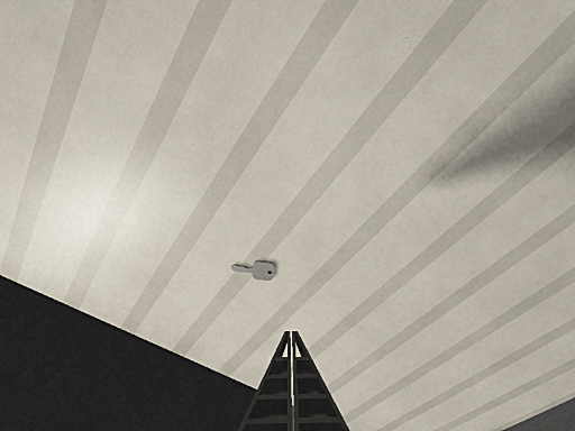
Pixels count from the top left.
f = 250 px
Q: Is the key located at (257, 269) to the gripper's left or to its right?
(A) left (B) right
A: A
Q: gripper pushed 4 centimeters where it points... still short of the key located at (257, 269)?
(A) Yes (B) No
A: A
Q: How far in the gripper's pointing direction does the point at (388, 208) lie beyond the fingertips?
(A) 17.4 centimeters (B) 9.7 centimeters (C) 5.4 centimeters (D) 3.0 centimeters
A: B
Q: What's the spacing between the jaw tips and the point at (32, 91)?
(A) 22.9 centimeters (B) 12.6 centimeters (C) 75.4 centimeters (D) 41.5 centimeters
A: A
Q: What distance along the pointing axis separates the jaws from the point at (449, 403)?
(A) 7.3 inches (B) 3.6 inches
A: B
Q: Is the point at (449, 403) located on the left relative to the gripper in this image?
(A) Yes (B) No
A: B
